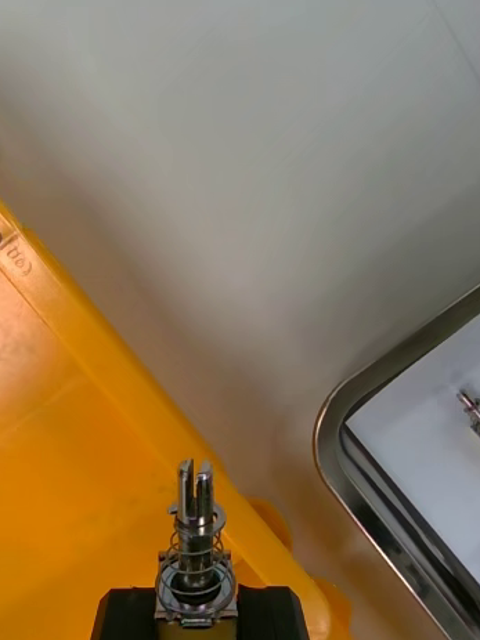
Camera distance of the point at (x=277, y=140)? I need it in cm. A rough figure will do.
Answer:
roughly 26 centimeters
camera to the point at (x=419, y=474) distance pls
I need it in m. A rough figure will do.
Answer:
roughly 0.29 meters
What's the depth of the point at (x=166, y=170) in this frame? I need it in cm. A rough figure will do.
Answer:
roughly 25 centimeters
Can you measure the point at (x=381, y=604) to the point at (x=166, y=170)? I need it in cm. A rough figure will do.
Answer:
roughly 26 centimeters
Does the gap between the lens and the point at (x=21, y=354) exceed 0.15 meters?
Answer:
yes
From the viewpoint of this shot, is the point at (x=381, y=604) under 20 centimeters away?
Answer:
no
